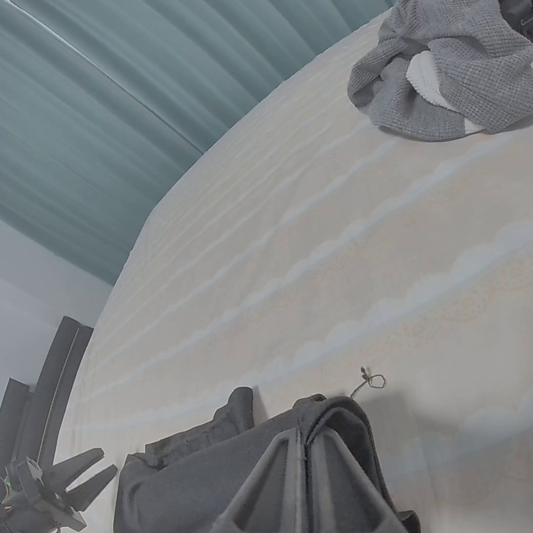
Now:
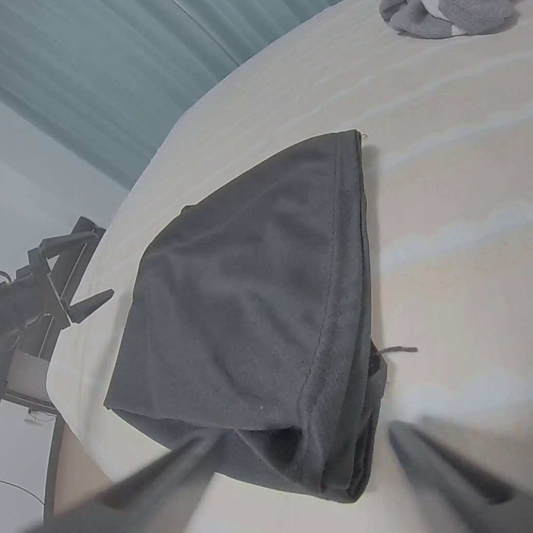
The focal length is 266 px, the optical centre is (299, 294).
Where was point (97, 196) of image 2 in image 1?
[80, 295]
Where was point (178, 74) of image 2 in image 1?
[144, 168]
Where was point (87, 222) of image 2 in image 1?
[71, 322]
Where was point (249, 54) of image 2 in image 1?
[211, 140]
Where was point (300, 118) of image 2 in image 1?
[273, 287]
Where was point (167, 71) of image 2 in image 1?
[132, 165]
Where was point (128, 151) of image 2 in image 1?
[105, 247]
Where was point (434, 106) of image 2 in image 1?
[489, 323]
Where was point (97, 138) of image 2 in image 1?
[73, 237]
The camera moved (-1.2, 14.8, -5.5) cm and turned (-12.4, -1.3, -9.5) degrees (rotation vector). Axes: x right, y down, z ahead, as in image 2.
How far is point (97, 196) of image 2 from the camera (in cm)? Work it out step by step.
Same point in image 1: (80, 295)
Lens distortion: too large to triangulate
Estimated depth ≈ 195.1 cm
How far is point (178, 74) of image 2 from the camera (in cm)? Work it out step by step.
Same point in image 1: (144, 168)
Lens distortion: too large to triangulate
Estimated depth ≈ 122.6 cm
